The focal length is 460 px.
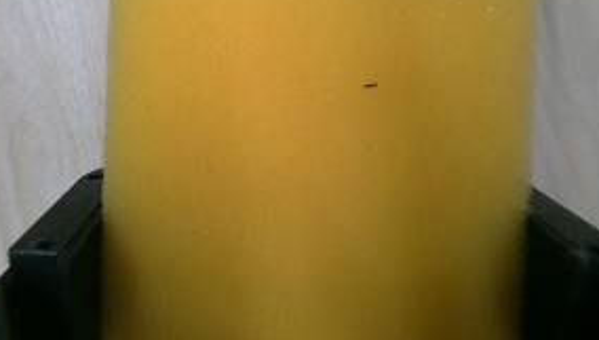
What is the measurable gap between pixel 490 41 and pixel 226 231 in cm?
5.1

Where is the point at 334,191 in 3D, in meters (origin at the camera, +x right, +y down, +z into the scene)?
(0.005, 0.003, 0.076)

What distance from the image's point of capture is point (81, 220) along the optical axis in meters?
0.069

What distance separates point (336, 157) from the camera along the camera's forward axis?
0.246 ft

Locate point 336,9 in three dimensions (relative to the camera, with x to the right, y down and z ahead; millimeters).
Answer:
(6, -25, 71)

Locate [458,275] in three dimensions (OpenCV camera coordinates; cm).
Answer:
(2.6, 1.8, 8.1)

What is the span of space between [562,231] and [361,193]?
3.1 centimetres

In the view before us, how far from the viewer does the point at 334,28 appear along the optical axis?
7.2cm

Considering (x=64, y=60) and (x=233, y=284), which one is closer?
(x=233, y=284)

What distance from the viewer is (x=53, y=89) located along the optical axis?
0.124 metres

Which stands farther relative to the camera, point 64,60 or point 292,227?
point 64,60

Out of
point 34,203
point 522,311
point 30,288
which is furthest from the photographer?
point 34,203

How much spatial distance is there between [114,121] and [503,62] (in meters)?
0.062

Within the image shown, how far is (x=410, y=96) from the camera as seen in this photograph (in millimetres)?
75

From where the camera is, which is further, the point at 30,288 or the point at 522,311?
the point at 522,311

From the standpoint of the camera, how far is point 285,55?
71 millimetres

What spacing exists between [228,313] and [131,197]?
0.025 m

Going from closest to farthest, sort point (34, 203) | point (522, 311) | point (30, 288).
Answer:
point (30, 288), point (522, 311), point (34, 203)

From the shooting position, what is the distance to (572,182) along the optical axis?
139 mm

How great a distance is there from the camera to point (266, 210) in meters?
0.074

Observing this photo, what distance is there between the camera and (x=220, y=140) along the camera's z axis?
72 mm

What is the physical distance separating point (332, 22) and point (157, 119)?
0.103ft

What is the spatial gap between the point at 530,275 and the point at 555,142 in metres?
0.070
